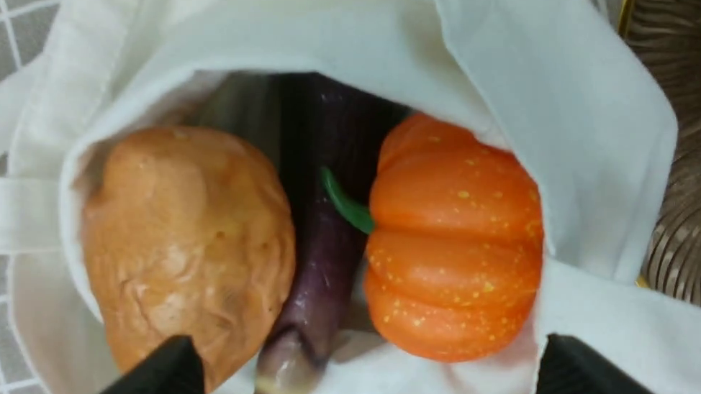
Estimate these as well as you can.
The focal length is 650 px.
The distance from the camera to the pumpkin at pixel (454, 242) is 171 mm.
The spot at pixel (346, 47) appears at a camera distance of 159 mm.
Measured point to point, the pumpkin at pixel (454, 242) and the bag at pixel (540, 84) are 48 mm apart.
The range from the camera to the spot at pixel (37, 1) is 271 mm.
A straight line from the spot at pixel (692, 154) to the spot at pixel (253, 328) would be 175 mm long.
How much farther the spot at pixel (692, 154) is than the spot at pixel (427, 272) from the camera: 72 mm.
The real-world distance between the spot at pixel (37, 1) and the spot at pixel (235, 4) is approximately 139 mm.
